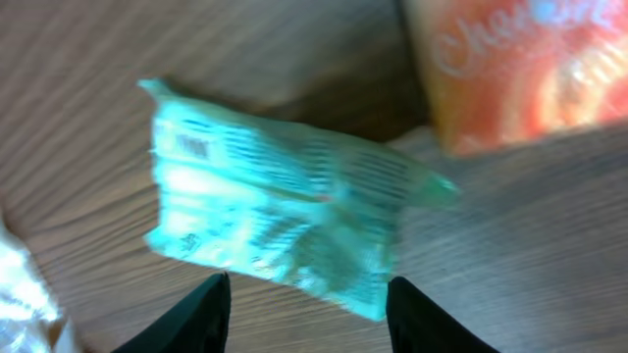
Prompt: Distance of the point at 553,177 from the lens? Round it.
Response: around 5 inches

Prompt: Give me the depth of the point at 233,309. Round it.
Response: around 7 inches

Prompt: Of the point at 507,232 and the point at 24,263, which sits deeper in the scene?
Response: the point at 24,263

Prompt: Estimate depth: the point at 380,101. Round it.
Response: around 5 inches

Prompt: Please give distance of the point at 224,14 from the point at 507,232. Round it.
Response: around 6 inches

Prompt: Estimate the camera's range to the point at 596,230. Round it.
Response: around 5 inches

